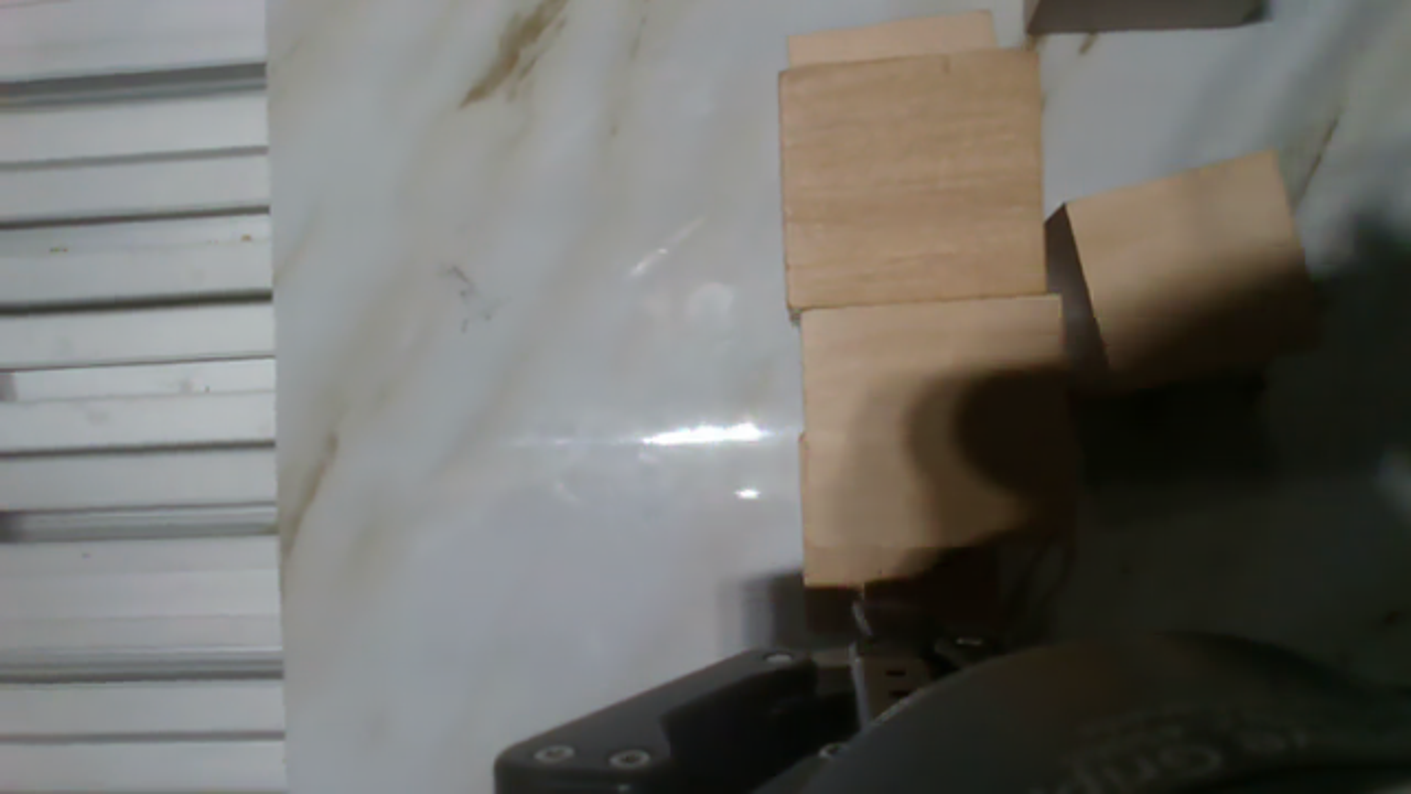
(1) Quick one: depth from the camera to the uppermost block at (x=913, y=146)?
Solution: 19.3 centimeters
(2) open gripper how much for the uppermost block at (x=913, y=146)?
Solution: 4.9 centimeters
